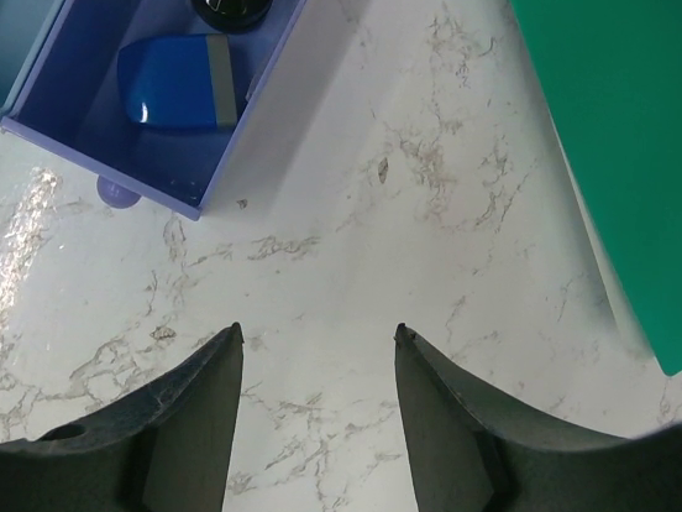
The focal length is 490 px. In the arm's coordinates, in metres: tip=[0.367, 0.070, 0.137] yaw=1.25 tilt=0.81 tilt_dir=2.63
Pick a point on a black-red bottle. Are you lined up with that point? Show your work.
Black-red bottle: at (231, 1)
Spot straight below the gripper: (277, 294)
Error right in the picture: about -0.023 m
Error up in the picture: about 0.141 m
Picture right, in the arm's axes = (cos(yaw), sin(yaw)) = (cos(1.25), sin(1.25)) = (0.315, 0.949)
Picture up, in the arm's axes = (-sin(yaw), cos(yaw)) = (-0.949, 0.315)
Move = error right * picture right + error up * picture up = -0.023 * (0.315, 0.949) + 0.141 * (-0.949, 0.315) = (-0.141, 0.023) m
New position = tip + move = (0.367, 0.070) + (-0.141, 0.023) = (0.226, 0.093) m
Distance to move = sqrt((-0.141)^2 + 0.023^2) = 0.143 m
Lined up (within 0.02 m)? 0.143 >= 0.02, so no
